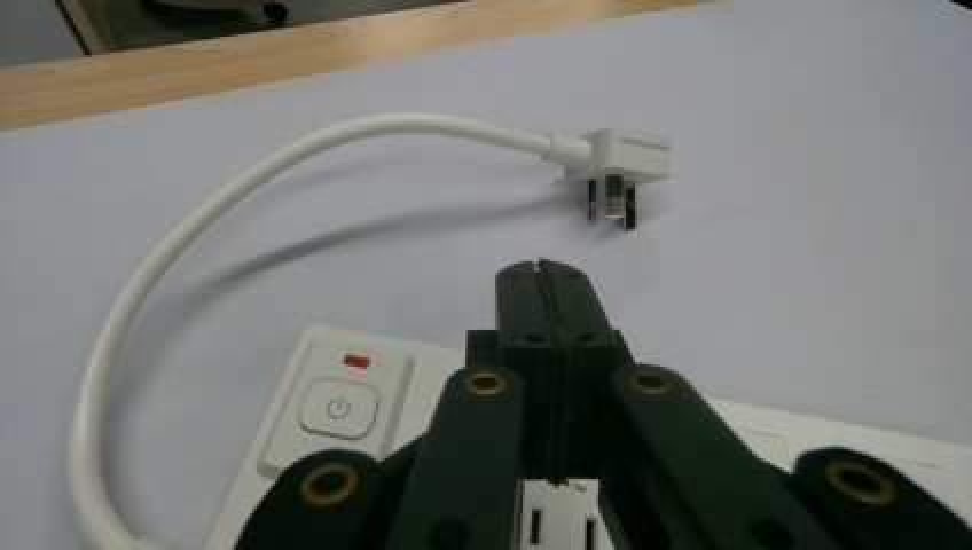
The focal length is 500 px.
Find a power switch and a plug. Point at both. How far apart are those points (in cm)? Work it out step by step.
Power switch: pixel (338, 411), depth ≈ 12.3 cm
Plug: pixel (615, 159), depth ≈ 19.0 cm
Offset in the image plane ≈ 11.6 cm
Depth offset = 19.0 − 12.3 = 6.7 cm
Straight-line distance = √(offset in the image plane² + depth offset²) = √(11.6² + 6.7²) = 13.4 cm
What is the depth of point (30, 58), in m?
1.022
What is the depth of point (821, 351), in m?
0.185
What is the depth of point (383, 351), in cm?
13.6
